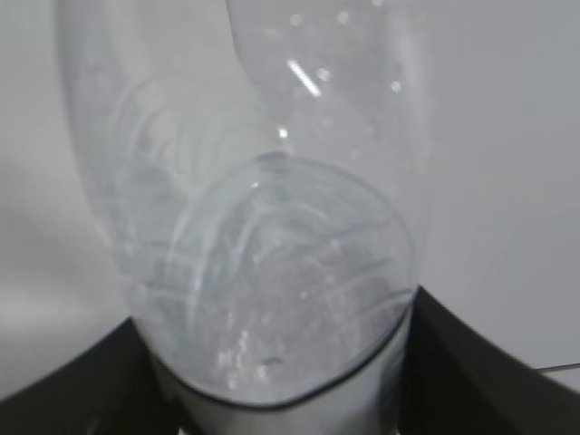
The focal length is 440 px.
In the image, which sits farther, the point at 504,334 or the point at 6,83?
the point at 504,334

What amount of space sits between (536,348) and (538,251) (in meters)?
0.07

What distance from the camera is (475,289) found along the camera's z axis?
0.33 meters

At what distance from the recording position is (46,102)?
21.7cm

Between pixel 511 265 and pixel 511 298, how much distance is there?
0.03 metres

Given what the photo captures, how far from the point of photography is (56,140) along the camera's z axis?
0.21 metres

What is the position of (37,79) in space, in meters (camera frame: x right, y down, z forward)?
(-0.123, -0.059, 0.216)

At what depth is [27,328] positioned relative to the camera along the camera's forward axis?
178 millimetres

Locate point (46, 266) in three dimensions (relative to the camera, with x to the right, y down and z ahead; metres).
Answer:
(-0.105, 0.028, 0.191)

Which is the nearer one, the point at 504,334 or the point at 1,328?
the point at 1,328

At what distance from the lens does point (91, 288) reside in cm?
20.9

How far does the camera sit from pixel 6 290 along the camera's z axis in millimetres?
173

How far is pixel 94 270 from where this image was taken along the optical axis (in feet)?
0.70

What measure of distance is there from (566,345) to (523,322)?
0.100 ft

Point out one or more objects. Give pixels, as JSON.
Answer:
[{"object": "bottle", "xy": [273, 273]}]

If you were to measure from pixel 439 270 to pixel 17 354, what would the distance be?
0.874 feet

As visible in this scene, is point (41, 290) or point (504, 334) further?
point (504, 334)

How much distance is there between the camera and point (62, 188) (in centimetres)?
21.0
